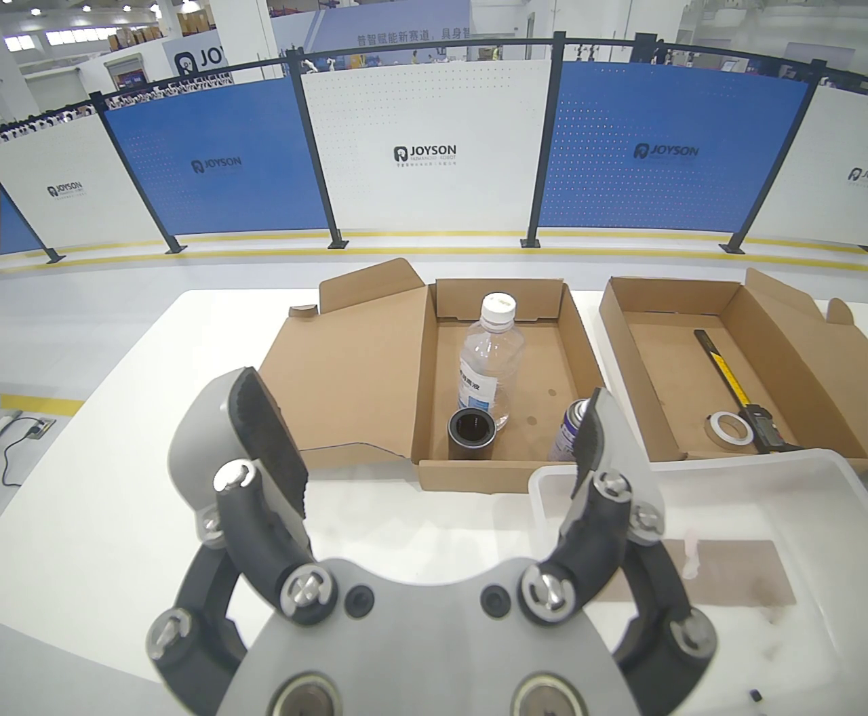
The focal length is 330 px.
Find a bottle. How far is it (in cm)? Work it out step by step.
Position in the image: (492, 349)
Opposite edges: (460, 352), (518, 365)
Size in pixels = sqrt((518 - 460)^2 + (365 - 352)^2) = 59 px
True size: about 5.8 cm
Distance from the camera = focal length * true size / size in pixels = 330 * 5.8 / 59 = 32.4 cm
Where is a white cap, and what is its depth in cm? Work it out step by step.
Position in the image: (498, 306)
Opposite edges: (496, 331), (500, 293)
Size in pixels = sqrt((500 - 496)^2 + (331 - 293)^2) = 38 px
True size: about 3.4 cm
Distance from the camera = focal length * true size / size in pixels = 330 * 3.4 / 38 = 29.5 cm
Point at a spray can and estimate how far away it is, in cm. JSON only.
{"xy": [561, 451], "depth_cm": 34.1}
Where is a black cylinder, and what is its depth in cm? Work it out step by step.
Position in the image: (471, 431)
Opposite edges: (471, 408), (471, 459)
Size in pixels = 459 - 408 = 51 px
True size: about 5.3 cm
Distance from the camera = focal length * true size / size in pixels = 330 * 5.3 / 51 = 34.3 cm
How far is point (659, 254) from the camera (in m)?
2.121
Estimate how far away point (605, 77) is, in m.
1.652
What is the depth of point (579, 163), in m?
1.972
